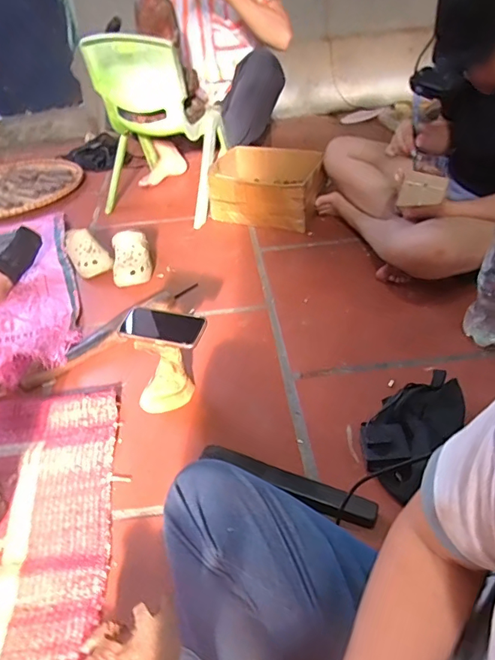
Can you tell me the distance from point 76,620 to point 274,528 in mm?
355

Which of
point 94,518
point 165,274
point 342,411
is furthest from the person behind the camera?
point 165,274

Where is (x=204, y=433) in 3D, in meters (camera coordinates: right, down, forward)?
(-0.082, 0.197, 0.842)

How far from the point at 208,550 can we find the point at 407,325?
763 mm

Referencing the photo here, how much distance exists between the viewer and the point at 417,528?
354mm

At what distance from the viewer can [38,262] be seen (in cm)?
130.5

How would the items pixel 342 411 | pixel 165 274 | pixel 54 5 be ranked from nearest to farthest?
pixel 342 411
pixel 165 274
pixel 54 5

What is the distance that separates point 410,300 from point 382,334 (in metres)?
0.125

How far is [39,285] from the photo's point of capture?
1.216 meters

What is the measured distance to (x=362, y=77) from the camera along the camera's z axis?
201.4 centimetres

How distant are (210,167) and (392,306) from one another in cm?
67.1

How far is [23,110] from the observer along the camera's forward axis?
2.145 meters

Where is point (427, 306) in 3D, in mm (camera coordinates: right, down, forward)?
(424, -52, 1079)

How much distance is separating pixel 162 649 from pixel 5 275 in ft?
3.292

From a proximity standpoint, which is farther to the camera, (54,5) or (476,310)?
(54,5)

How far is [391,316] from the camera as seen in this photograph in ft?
3.527

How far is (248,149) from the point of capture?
57.52 inches

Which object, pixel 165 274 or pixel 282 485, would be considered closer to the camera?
pixel 282 485

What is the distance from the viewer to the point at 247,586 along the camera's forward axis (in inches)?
17.56

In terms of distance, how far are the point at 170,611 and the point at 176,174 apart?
61.55 inches

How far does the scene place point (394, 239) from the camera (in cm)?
103.8

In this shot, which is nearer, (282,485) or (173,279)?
(282,485)

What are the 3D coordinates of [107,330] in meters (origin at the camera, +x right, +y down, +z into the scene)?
(-0.316, 0.003, 1.006)
